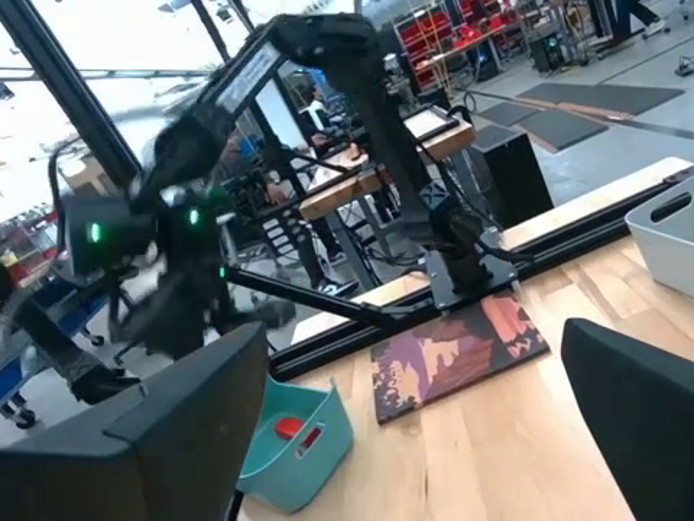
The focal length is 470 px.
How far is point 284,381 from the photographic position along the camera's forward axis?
74.6 centimetres

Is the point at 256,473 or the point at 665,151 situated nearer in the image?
the point at 256,473

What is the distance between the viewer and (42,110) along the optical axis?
434.3 cm

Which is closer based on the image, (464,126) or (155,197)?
(155,197)

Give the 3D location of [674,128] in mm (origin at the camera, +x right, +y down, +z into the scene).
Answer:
(2114, -854, 2837)

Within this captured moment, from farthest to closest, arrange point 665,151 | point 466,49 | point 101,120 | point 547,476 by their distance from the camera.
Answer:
point 466,49 → point 665,151 → point 101,120 → point 547,476

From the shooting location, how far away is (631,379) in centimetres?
7.9

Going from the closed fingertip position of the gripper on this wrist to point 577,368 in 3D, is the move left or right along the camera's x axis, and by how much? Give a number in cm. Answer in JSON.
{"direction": "right", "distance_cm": 3.1}

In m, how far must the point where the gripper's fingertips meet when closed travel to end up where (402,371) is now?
0.515

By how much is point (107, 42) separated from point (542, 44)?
14.417 ft

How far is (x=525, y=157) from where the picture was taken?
7.790 feet

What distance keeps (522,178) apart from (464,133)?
2.329ft

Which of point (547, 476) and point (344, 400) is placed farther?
point (344, 400)

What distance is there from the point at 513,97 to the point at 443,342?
16.820 ft

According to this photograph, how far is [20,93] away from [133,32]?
3.664ft

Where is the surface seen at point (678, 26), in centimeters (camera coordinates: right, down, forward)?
(357.0, -251.2, 470.4)

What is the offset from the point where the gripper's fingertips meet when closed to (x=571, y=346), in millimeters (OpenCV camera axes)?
(31, 2, -8)

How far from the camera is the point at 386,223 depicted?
307.6cm

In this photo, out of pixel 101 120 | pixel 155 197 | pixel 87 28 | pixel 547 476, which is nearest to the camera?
pixel 547 476

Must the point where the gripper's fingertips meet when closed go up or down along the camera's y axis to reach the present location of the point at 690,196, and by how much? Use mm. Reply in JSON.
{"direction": "up", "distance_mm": 94}

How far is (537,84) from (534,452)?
17.979 feet

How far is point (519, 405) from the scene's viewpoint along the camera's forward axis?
18.31 inches

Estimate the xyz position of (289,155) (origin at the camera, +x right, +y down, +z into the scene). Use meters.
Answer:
(-0.253, -0.474, 2.130)

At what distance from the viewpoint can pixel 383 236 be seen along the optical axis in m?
2.970

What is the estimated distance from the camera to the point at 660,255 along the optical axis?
1.542 ft

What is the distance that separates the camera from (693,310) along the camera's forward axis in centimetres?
45.5

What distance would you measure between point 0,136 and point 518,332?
16.048ft
